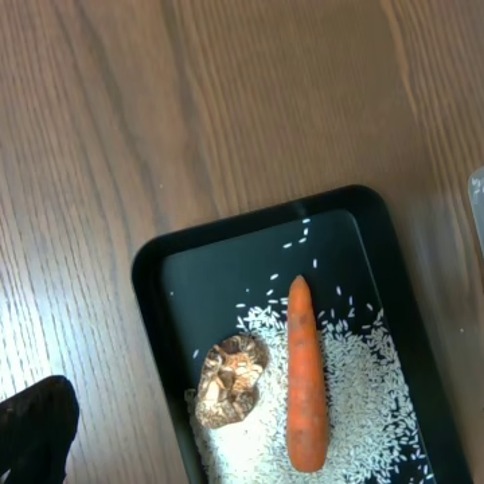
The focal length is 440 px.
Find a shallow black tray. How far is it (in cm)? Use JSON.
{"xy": [205, 266], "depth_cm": 32.4}
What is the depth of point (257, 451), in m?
0.314
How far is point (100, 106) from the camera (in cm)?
32.2
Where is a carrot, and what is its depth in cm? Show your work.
Location: (305, 383)
Edges: (289, 373), (323, 373)
Span in the image = 323 - 289 = 34 px
Real span ≈ 2.5 cm
Depth = focal length · real span / span in the image = 440 · 2.5 / 34 = 32.4 cm
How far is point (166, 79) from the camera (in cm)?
33.5
